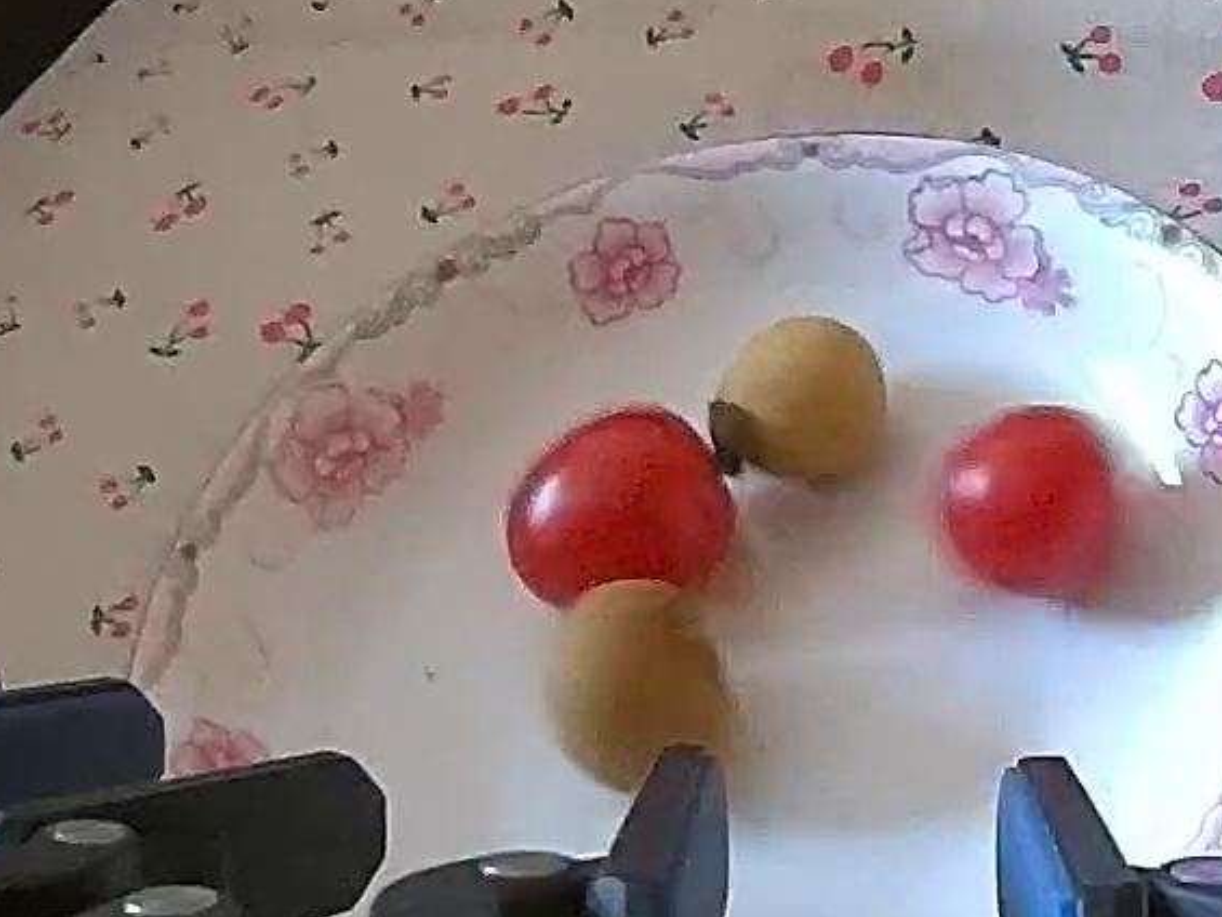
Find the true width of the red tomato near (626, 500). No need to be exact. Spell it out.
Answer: Thirty-five millimetres.
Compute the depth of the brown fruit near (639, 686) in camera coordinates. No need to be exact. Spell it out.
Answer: Two hundred twenty-six millimetres.
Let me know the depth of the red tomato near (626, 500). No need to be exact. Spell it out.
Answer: Two hundred forty-one millimetres.
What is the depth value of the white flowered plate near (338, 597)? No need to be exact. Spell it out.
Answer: Two hundred fifty-nine millimetres.
